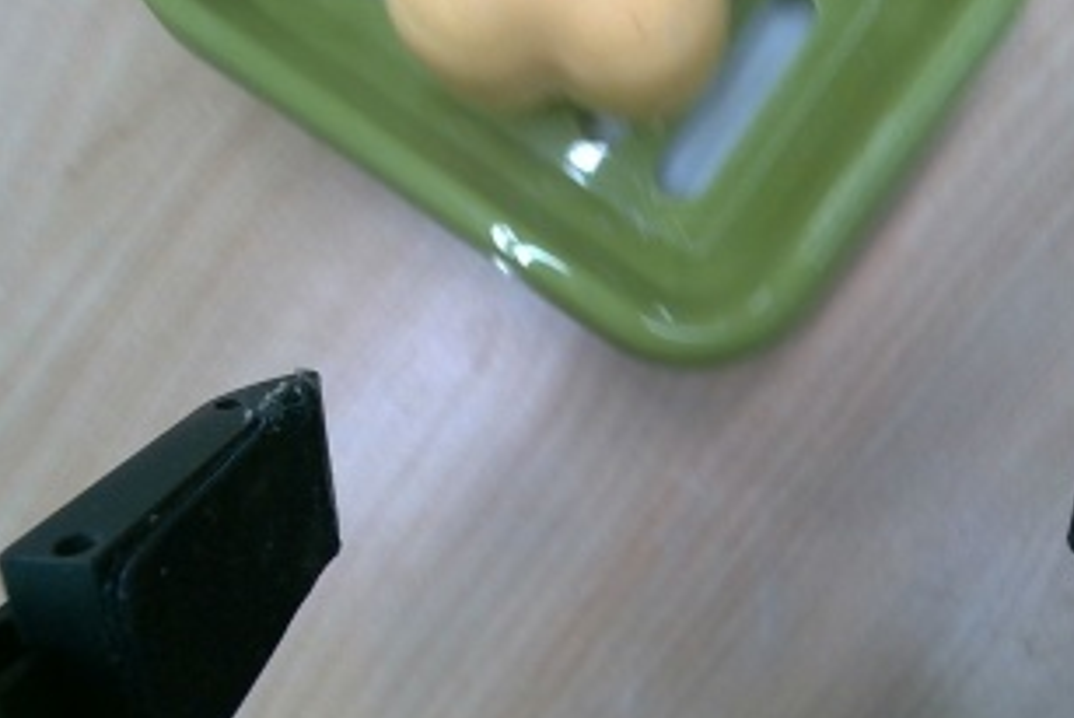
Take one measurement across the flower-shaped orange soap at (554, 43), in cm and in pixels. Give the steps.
True size ≈ 4.6 cm
Edges: (407, 43), (722, 43)
Apparent size = 722 - 407 = 315 px
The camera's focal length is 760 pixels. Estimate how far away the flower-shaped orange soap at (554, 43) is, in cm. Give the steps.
Depth = focal length × true size / apparent size = 760 × 4.6 / 315 = 11.1 cm
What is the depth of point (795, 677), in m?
0.161
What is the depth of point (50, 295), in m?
0.170
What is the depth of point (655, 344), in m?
0.116
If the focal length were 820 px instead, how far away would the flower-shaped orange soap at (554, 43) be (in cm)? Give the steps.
Depth = focal length × true size / apparent size = 820 × 4.6 / 315 = 12.0 cm
